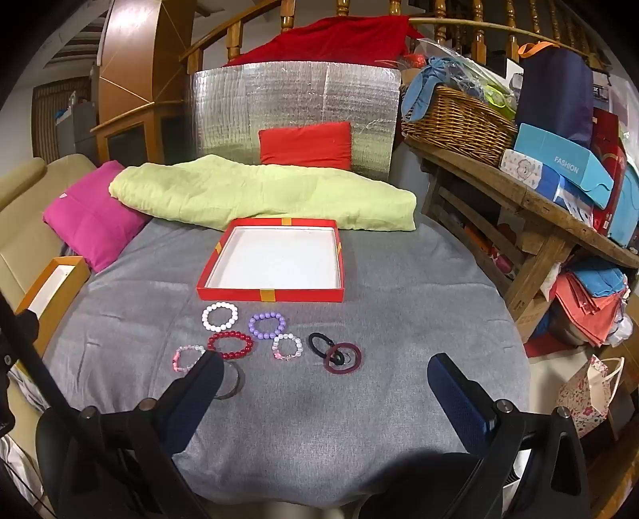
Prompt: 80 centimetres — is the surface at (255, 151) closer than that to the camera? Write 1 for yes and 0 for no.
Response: 0

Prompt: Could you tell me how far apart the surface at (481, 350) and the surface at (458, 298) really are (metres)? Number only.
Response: 0.134

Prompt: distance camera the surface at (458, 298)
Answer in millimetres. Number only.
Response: 462

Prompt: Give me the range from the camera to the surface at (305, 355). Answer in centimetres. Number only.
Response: 34.5

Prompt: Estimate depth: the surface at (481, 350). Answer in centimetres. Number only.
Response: 36.2

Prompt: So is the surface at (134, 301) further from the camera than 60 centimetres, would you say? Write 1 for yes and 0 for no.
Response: 0

